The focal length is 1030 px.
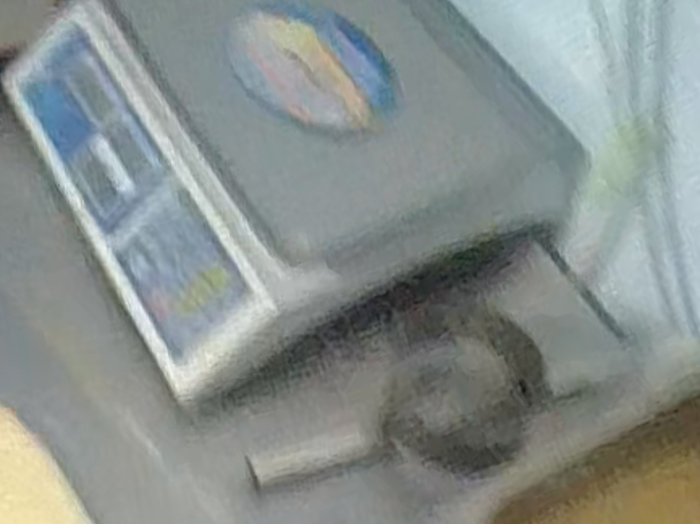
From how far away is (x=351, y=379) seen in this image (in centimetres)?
77.8

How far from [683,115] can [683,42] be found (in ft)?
0.175

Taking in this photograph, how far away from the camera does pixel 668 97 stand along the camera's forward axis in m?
0.692

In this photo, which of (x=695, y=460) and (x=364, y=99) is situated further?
(x=364, y=99)

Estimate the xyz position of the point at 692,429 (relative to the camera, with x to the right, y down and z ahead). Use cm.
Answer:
(22.2, 10.8, 68.0)

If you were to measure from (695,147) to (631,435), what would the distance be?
0.652 feet

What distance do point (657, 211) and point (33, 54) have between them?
49.7cm

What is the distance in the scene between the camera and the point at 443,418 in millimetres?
786

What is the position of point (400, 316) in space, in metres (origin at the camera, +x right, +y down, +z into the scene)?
(0.037, 0.040, 0.762)

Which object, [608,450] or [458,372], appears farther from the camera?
[458,372]

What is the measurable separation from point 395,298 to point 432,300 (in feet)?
0.090

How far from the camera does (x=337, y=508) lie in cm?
79.7

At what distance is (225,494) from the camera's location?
800 millimetres

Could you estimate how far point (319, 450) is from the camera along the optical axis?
0.792 metres

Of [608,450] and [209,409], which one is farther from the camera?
[209,409]

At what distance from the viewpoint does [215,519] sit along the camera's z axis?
802 millimetres

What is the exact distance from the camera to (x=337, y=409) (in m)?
0.786

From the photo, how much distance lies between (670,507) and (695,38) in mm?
305

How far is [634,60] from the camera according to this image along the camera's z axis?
688mm

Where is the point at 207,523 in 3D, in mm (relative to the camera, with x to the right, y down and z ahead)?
(-110, 201, 802)

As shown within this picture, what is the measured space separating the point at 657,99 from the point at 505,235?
0.142m
